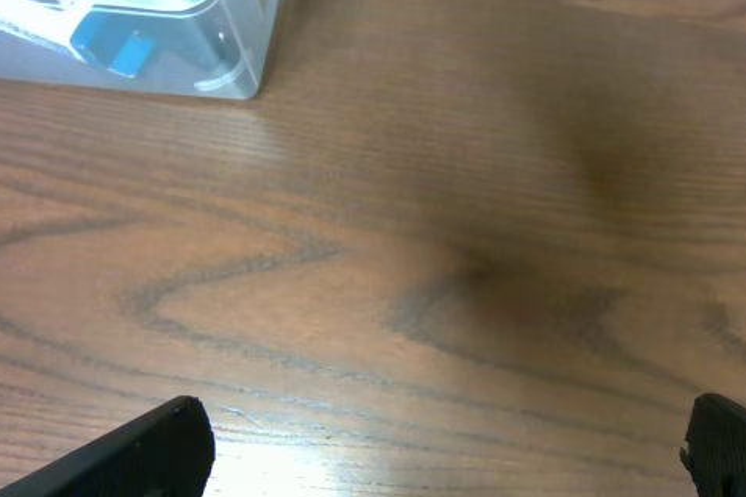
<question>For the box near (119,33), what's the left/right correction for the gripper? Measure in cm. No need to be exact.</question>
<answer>14 left</answer>
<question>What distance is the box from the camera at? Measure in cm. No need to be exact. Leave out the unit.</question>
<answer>22</answer>
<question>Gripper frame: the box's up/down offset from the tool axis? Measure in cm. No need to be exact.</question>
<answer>7 up</answer>
